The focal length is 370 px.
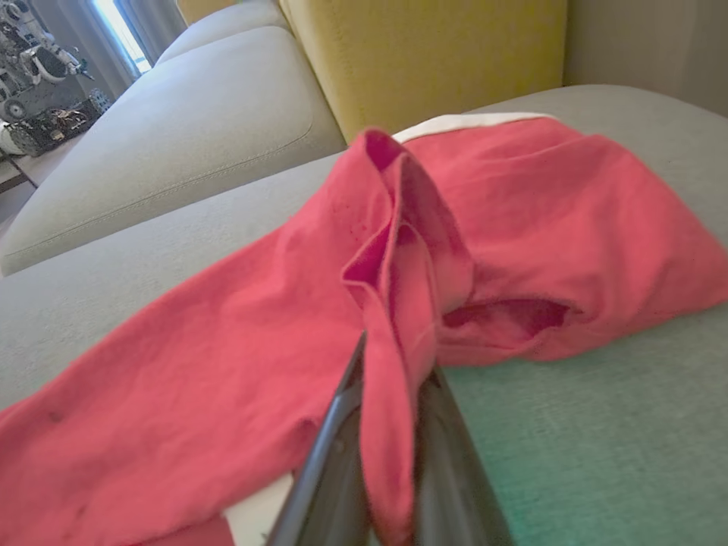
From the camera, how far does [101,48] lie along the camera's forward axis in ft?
10.001

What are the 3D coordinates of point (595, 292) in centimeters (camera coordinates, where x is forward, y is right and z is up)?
(13.1, 8.5, -0.7)

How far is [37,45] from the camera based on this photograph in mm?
2647

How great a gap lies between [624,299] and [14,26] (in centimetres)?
379.9

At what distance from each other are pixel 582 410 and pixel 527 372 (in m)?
0.024

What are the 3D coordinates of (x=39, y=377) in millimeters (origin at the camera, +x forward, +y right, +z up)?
(228, -196, -63)

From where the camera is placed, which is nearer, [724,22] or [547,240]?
[547,240]

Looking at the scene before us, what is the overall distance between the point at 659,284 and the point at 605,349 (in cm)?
3.2

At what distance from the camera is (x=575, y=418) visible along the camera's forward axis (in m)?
0.131

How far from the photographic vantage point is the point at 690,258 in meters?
0.140

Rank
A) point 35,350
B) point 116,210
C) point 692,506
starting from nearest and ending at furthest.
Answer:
point 692,506 → point 35,350 → point 116,210

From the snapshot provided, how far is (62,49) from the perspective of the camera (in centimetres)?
272.5

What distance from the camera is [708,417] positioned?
11.8cm

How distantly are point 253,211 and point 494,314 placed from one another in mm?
226

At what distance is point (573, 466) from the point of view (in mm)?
120

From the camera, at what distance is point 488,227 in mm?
167

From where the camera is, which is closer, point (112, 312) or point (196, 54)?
point (112, 312)

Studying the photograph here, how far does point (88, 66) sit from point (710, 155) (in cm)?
378.3

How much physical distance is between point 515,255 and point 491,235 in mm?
19

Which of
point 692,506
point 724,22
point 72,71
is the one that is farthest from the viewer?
point 72,71

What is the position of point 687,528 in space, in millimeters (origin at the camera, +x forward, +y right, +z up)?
(99, 99, -78)

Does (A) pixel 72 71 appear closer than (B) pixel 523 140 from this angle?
No

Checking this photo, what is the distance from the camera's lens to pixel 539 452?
0.126m
